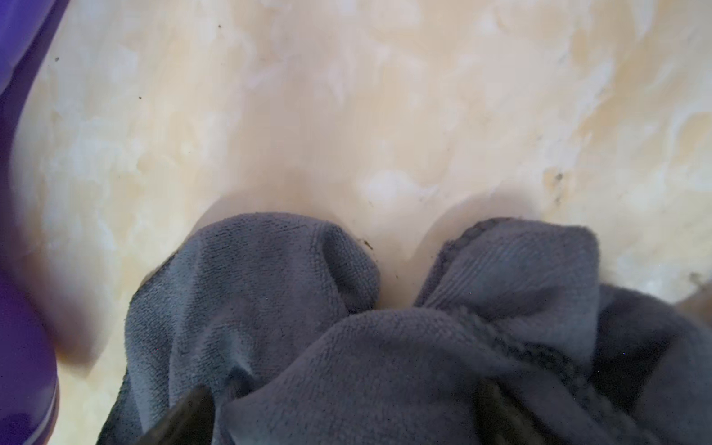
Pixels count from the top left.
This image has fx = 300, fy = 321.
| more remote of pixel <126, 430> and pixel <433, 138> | pixel <126, 430> |
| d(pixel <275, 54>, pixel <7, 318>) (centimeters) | 18 |
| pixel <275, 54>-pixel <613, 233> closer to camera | pixel <613, 233> |
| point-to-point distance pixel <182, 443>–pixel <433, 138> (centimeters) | 11 |
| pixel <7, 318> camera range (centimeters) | 14 |
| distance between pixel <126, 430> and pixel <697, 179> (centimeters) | 22 |
